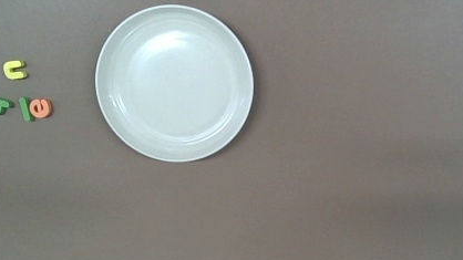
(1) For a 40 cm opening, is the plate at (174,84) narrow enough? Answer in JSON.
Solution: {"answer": true}
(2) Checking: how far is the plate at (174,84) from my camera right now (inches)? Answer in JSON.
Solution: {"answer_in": 22}
